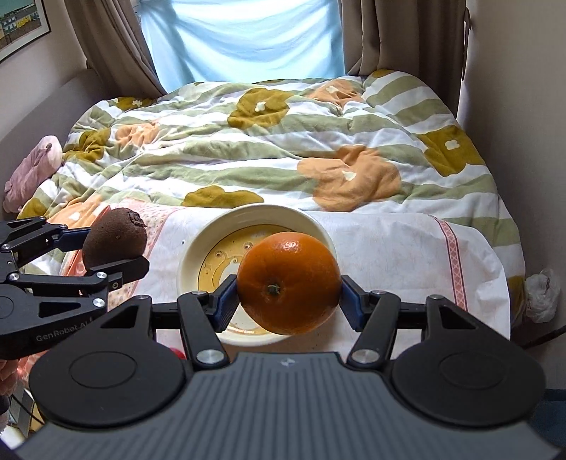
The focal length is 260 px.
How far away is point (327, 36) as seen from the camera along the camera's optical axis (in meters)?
1.133

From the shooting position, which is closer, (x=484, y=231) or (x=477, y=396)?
(x=477, y=396)

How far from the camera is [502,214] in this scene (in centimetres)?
48.5

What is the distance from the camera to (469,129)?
980mm

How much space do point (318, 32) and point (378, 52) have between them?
412 millimetres

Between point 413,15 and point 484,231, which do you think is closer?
point 484,231

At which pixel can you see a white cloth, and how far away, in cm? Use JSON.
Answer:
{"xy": [389, 247], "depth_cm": 33.3}

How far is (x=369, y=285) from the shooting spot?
30.3cm

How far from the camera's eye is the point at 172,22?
3.647 feet

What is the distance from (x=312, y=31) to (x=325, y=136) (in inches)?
31.83

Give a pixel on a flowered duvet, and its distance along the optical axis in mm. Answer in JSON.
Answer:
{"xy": [283, 149], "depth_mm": 802}

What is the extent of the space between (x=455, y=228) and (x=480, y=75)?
96.1 centimetres

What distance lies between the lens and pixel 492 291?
24.4 cm

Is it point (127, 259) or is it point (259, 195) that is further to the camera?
point (259, 195)

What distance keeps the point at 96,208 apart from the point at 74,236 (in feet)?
2.616

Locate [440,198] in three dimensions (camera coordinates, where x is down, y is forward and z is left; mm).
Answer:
(-47, 579, -385)

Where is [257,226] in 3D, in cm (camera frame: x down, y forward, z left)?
(1.3, 37.4, 4.1)

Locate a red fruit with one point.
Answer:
(177, 352)

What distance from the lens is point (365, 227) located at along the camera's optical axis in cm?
36.1

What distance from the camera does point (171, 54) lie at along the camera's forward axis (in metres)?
1.276
